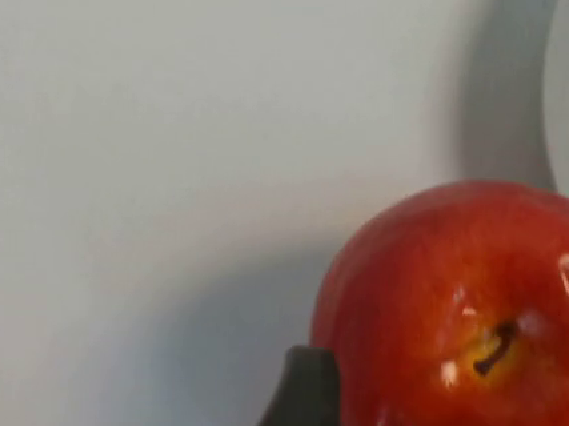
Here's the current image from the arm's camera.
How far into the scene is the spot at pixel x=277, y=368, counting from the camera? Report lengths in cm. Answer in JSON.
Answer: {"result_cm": 23.3}
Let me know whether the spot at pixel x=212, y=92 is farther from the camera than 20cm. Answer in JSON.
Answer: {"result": true}
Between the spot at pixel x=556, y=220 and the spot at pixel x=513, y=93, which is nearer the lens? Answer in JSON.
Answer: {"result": "spot at pixel x=556, y=220"}
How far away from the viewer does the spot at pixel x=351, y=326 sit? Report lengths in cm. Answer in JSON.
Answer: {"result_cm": 16.0}
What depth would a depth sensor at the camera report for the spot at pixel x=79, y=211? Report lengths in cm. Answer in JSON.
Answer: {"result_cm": 24.5}
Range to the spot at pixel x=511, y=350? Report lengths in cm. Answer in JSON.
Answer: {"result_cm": 15.4}
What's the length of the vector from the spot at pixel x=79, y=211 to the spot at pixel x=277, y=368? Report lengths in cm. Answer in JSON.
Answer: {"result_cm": 7.7}
